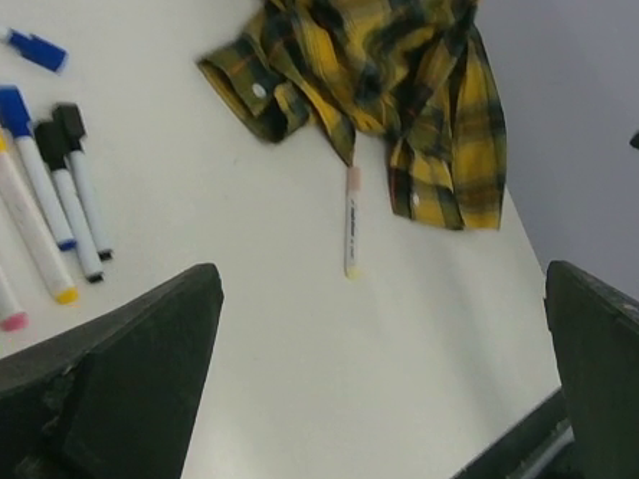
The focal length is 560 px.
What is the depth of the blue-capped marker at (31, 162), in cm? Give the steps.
Real size ≈ 10.3 cm
Endpoints: (1, 87), (66, 249)
Size in the image = sqrt((66 - 1)^2 + (249 - 87)^2) = 175 px
Distance from the camera = focal length * real size / size in the image = 560 * 10.3 / 175 = 33.0 cm
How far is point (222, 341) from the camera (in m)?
0.378
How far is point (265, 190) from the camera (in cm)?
46.8
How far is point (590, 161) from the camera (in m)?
0.858
